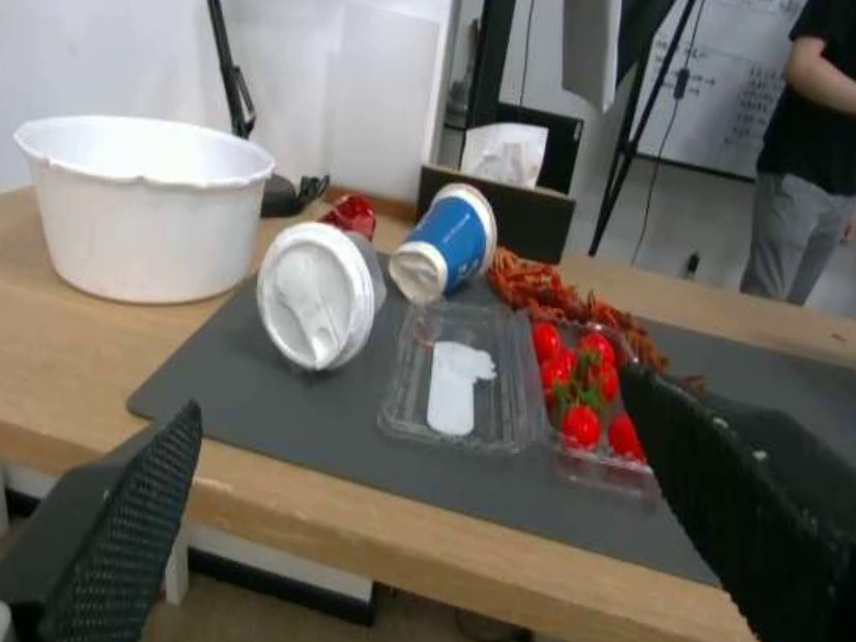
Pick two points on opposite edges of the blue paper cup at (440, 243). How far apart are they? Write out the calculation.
Physical span ≈ 9.0 cm
Edge pixels: (417, 226), (481, 272)
Span in the image = √((481 - 417)² + (272 - 226)²) = 79 px
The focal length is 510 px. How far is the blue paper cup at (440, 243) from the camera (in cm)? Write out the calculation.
Distance from the camera = focal length × physical span / span in the image = 510 × 9.0 / 79 = 58.1 cm
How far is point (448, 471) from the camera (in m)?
0.33
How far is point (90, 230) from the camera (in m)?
0.42
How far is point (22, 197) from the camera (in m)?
0.63
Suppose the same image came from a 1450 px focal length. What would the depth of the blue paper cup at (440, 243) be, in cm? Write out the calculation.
Distance from the camera = focal length × physical span / span in the image = 1450 × 9.0 / 79 = 165.2 cm
